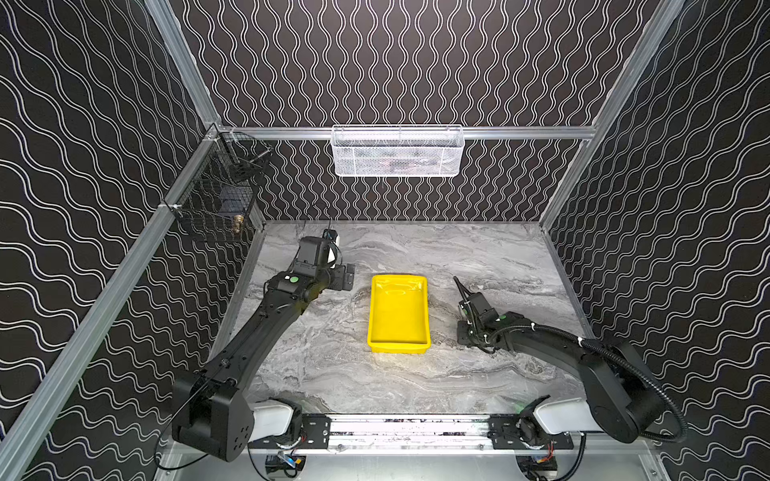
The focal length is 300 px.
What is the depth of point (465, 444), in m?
0.753
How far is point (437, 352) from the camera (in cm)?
89.3
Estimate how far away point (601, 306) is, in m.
0.933
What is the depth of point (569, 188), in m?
1.097
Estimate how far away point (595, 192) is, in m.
0.963
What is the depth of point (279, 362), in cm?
87.6
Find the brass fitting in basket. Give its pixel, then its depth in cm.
(238, 218), 82.9 cm
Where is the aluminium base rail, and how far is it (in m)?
(452, 432), 0.772 m
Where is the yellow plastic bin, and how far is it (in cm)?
(399, 322), 93.0 cm
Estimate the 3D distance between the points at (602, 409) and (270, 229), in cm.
115.5
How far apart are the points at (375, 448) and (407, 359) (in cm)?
23.7
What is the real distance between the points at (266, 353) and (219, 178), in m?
0.747
